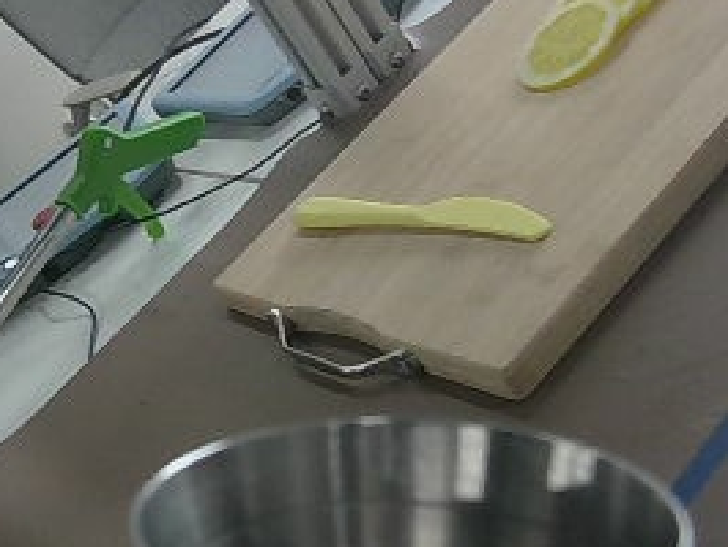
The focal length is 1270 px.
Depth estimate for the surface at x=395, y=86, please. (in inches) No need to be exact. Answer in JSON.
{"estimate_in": 30}
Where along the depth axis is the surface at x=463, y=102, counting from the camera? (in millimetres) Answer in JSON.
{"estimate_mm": 665}
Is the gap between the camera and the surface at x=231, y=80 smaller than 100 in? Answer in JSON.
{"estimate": true}
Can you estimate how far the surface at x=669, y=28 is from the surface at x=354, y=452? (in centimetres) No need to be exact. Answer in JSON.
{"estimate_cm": 43}
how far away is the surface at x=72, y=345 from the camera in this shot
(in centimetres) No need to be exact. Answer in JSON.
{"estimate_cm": 97}
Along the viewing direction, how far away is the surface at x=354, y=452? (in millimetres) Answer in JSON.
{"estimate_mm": 236}
